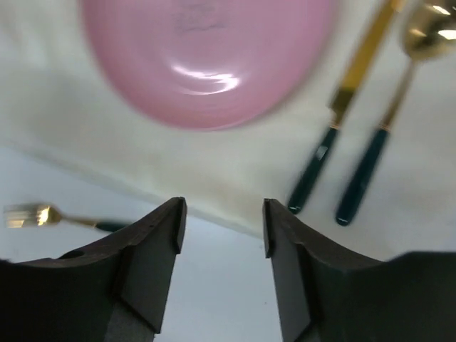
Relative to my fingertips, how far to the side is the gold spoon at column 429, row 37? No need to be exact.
0.15m to the right.

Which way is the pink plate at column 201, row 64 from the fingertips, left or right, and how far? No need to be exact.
0.02m to the left.

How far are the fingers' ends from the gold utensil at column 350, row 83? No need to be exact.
0.15m.

